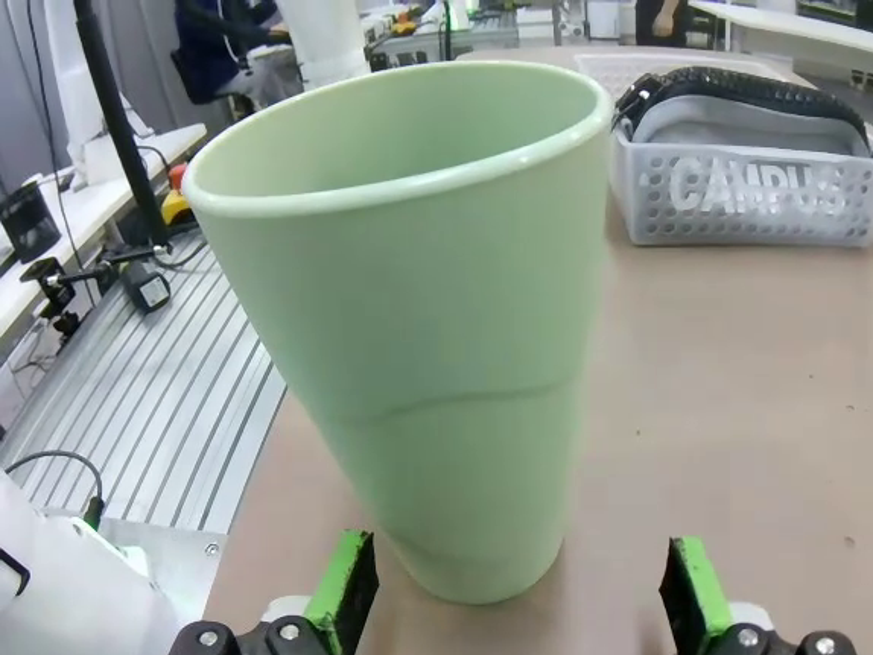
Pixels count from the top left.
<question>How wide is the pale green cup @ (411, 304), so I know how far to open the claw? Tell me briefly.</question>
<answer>The breadth of the pale green cup @ (411, 304) is about 2.7 inches.</answer>
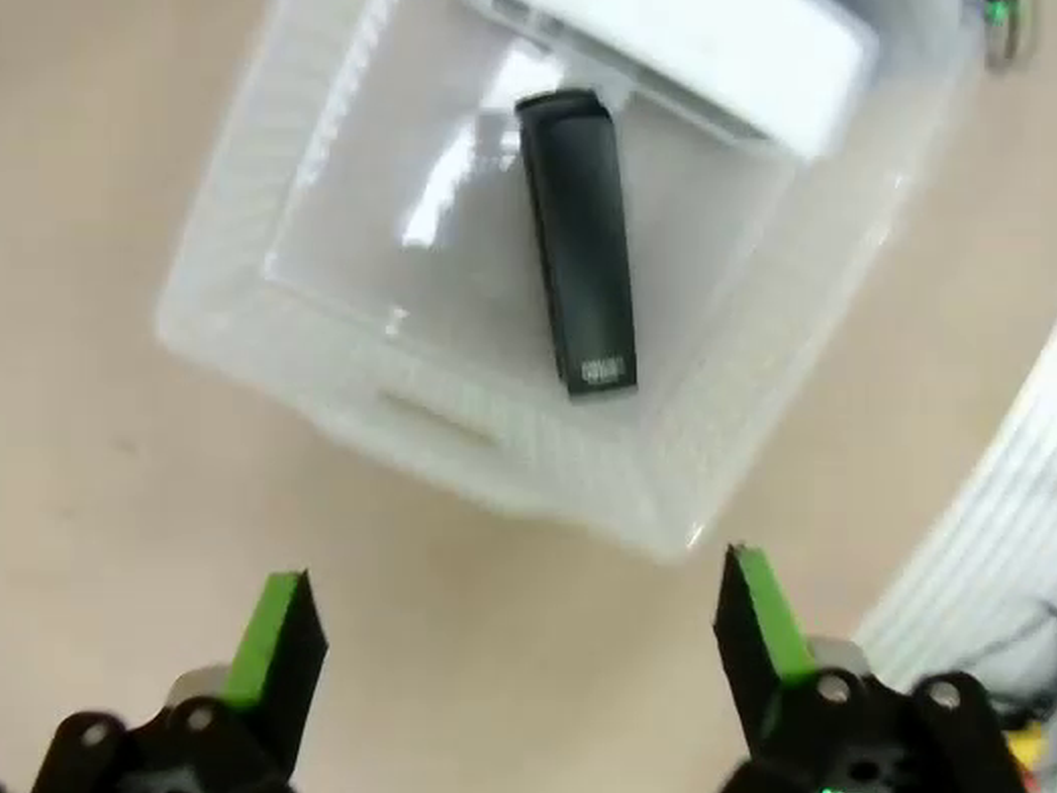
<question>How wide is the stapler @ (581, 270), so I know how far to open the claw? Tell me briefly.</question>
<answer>The breadth of the stapler @ (581, 270) is about 1.3 inches.</answer>
